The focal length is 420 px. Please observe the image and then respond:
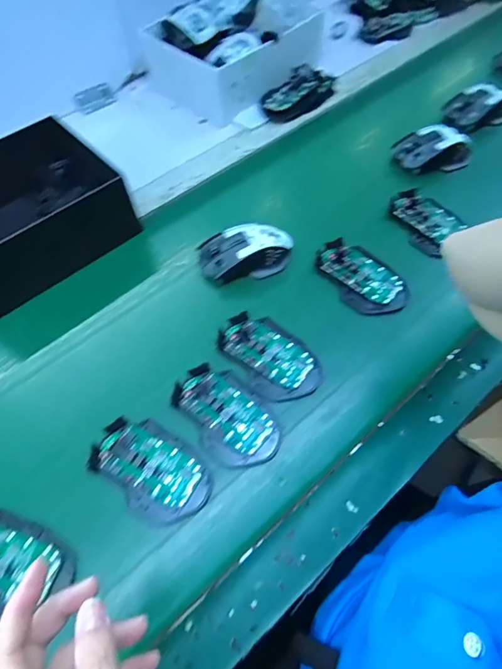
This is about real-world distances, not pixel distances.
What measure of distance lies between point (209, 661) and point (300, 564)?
98 millimetres

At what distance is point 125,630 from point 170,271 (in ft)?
1.22

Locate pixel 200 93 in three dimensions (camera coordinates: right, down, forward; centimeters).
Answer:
(-8.0, -38.1, 66.4)

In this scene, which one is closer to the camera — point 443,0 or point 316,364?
point 316,364

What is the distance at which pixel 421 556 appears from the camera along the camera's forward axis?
0.27 m

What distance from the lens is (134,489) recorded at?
38.1 centimetres

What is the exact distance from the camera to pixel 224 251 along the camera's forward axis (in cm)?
49.3

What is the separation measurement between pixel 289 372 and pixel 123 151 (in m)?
0.56

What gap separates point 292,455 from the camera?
15.94 inches

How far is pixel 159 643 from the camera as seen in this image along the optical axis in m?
0.33

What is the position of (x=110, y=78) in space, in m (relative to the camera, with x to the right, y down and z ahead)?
(-0.251, -0.456, 0.750)

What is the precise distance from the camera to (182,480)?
382 millimetres

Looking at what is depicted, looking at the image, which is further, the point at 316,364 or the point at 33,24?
the point at 33,24

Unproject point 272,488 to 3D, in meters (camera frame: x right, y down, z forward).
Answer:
(0.020, 0.144, 0.392)

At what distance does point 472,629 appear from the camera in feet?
0.71

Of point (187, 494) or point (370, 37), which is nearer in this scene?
point (187, 494)

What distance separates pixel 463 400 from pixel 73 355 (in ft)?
1.37

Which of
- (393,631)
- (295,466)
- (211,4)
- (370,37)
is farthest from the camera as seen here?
(370,37)

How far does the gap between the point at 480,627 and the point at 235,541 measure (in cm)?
20.4

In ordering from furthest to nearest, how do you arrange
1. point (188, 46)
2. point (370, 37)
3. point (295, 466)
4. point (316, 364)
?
1. point (370, 37)
2. point (188, 46)
3. point (316, 364)
4. point (295, 466)

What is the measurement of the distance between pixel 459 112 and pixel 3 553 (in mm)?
776

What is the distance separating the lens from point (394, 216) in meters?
0.54

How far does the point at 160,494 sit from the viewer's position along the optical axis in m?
0.38
